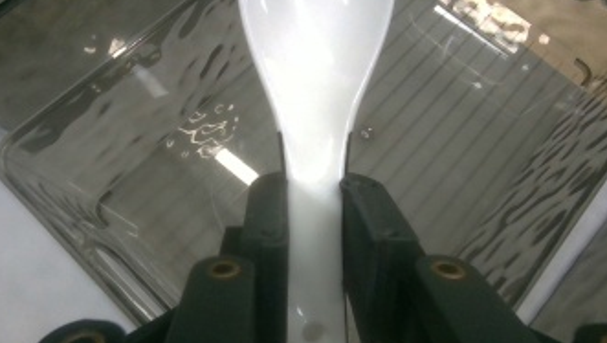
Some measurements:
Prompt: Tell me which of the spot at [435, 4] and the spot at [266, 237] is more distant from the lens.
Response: The farther one is the spot at [435, 4].

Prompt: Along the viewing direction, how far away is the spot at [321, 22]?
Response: 89 mm.

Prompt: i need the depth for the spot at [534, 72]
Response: It's roughly 243 mm from the lens.

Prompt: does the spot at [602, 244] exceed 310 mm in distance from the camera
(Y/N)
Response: N.

